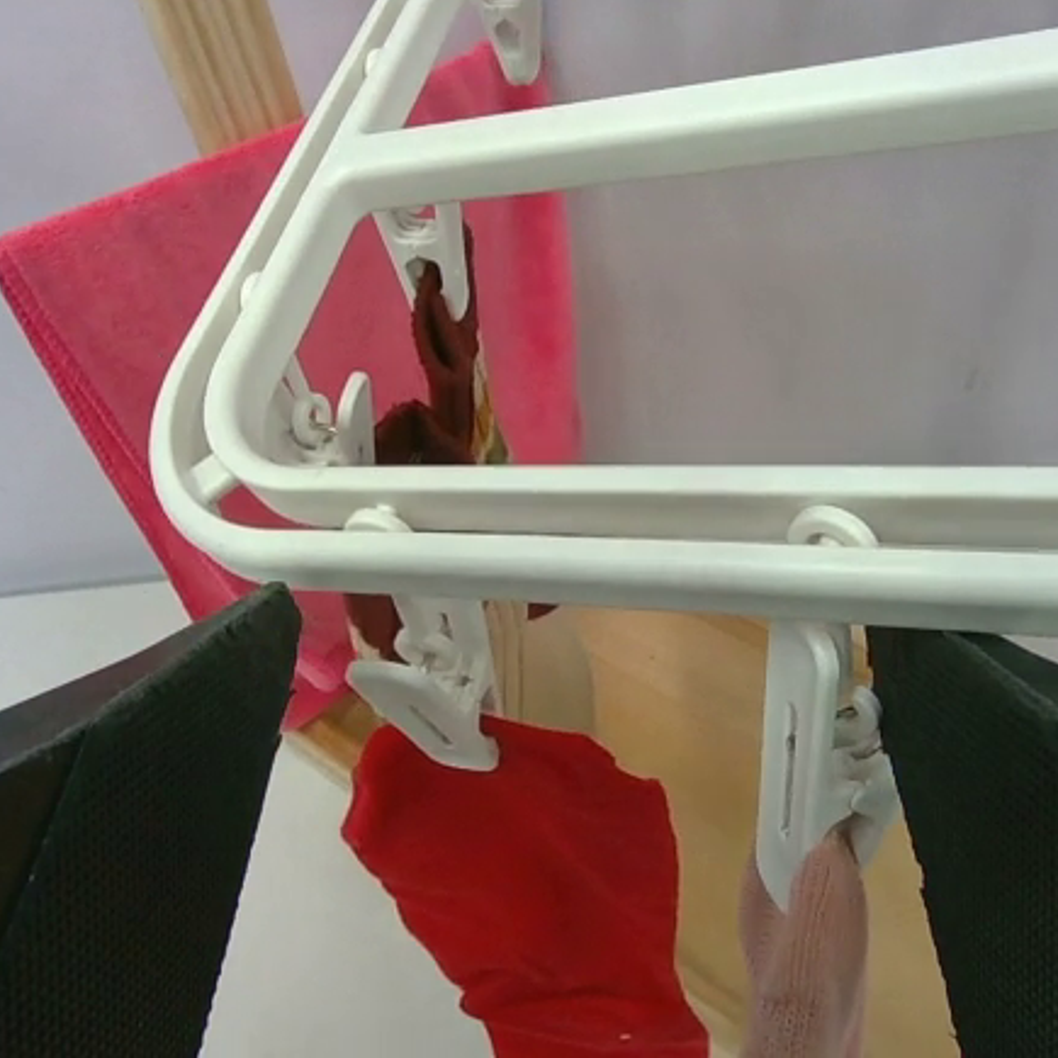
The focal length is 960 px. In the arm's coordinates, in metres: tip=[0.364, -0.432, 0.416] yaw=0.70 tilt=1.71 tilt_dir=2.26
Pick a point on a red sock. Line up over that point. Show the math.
Red sock: pixel (563, 978)
Spot straight below the gripper: (574, 597)
Offset right in the image: about -0.020 m
Offset up in the image: about 0.007 m (measured parallel to the ground, though from here the point appears below the landing spot)
Image right, in the arm's axes = (cos(yaw), sin(yaw)) = (cos(0.70), sin(0.70)) = (0.765, 0.644)
Image up, in the arm's axes = (-sin(yaw), cos(yaw)) = (-0.644, 0.765)
Move = offset right * image right + offset up * image up = -0.020 * (0.765, 0.644) + 0.007 * (-0.644, 0.765) = (-0.020, -0.008) m
Goal = tip + move = (0.364, -0.432) + (-0.020, -0.008) = (0.344, -0.440) m
Length of the move = sqrt((-0.020)^2 + (-0.008)^2) = 0.022 m
Already lined up (within 0.02 m)? 0.022 >= 0.02, so no
